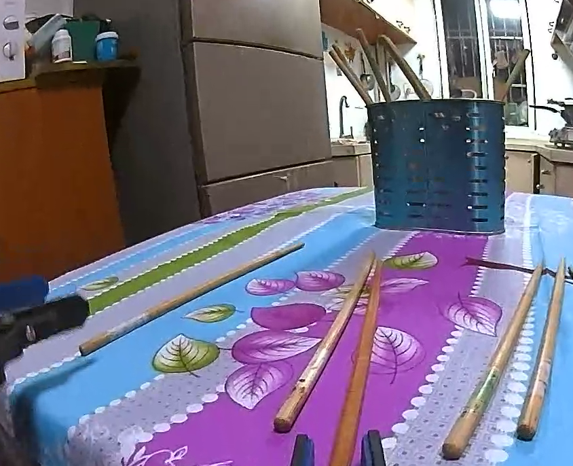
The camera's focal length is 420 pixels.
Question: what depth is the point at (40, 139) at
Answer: 83.2 centimeters, roughly.

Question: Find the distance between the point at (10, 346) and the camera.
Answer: The camera is 15.5 centimeters from the point at (10, 346).

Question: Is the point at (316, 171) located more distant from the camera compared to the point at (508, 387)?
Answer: Yes

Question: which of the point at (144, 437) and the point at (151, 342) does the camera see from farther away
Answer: The point at (151, 342) is more distant.

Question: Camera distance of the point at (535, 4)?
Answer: The camera is 262.9 centimeters from the point at (535, 4).

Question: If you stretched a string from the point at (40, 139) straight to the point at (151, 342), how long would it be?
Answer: approx 82.6 centimeters

